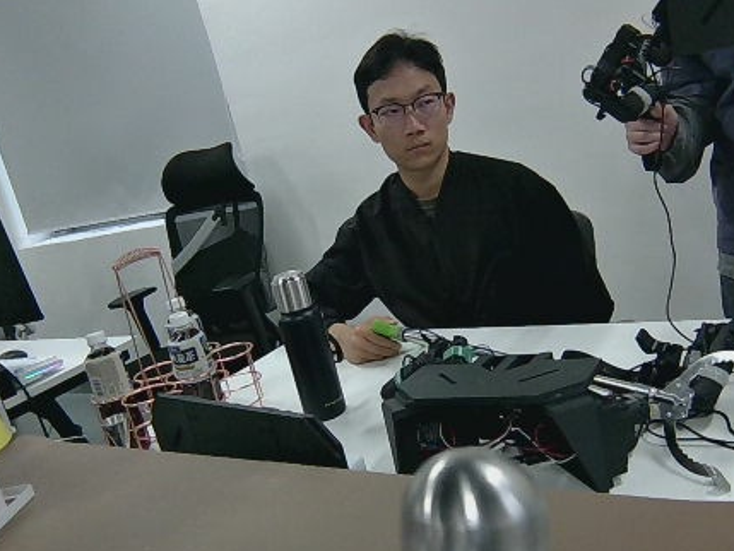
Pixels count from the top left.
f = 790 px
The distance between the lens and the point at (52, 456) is 1.14 m.
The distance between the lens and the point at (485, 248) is 1.62 m.
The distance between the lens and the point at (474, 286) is 1.63 m.
